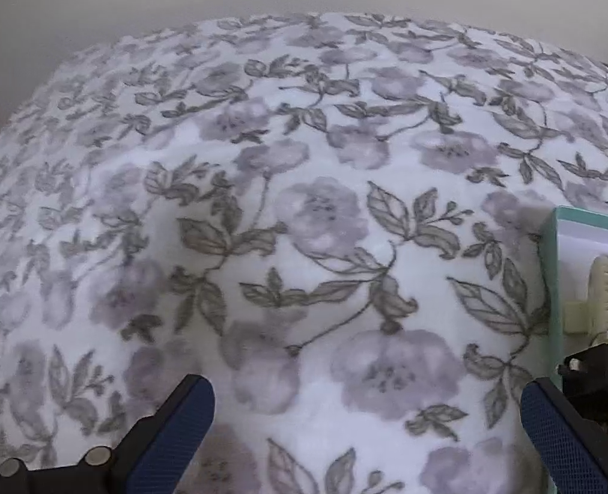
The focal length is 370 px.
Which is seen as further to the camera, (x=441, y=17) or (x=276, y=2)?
(x=276, y=2)

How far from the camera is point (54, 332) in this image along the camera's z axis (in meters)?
0.254

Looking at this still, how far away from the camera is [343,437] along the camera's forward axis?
0.614 feet

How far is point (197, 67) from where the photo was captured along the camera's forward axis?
43.7cm

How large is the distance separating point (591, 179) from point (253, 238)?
0.972 feet

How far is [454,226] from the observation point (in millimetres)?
250

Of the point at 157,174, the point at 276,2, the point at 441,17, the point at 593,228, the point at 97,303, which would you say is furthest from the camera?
the point at 276,2

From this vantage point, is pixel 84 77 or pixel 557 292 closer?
pixel 557 292

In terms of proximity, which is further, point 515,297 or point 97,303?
point 97,303

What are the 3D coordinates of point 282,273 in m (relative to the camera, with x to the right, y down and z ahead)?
(-0.015, 0.018, 0.250)

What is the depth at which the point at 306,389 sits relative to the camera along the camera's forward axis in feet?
0.675

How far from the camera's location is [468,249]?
23.8 cm

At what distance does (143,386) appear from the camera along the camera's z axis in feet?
0.722

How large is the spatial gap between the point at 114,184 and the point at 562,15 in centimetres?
61.2

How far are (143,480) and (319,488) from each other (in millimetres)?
139

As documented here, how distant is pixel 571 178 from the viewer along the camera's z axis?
0.843 ft

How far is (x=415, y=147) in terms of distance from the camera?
0.970ft

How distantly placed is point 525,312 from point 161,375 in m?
0.244

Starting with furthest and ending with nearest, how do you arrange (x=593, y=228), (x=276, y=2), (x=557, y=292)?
(x=276, y=2) → (x=593, y=228) → (x=557, y=292)

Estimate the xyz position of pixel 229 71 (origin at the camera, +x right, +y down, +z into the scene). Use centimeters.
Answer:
(-9.8, -21.4, 41.3)

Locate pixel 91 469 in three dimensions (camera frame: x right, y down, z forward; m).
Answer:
(-0.051, 0.048, 0.063)

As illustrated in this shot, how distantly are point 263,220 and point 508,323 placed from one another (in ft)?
0.616

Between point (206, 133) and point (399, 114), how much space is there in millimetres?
184
